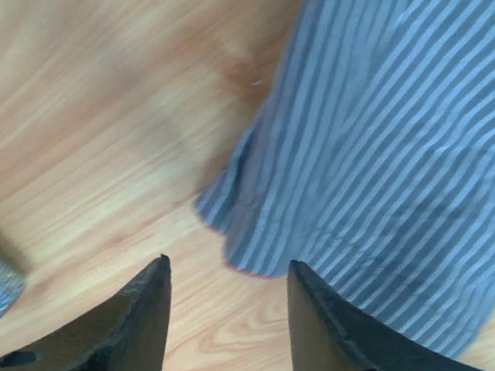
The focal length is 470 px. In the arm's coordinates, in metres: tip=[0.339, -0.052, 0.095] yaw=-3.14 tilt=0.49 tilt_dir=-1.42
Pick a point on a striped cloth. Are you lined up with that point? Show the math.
Striped cloth: at (472, 111)
Where the gripper would land: (240, 195)
Gap right in the picture: about 0.098 m
Gap up in the picture: about 0.038 m
Picture right, in the arm's axes = (cos(yaw), sin(yaw)) = (cos(-3.14), sin(-3.14)) = (-1.000, -0.002)
Picture up, in the arm's axes = (-sin(yaw), cos(yaw)) = (0.002, -1.000)
Move = gap right * picture right + gap up * picture up = 0.098 * (-1.000, -0.002) + 0.038 * (0.002, -1.000) = (-0.098, -0.038) m
Goal = tip + move = (0.339, -0.052) + (-0.098, -0.038) = (0.241, -0.090) m
Distance to move = sqrt((-0.098)^2 + (-0.038)^2) = 0.105 m
Lined up (within 0.02 m)? 0.105 >= 0.02, so no
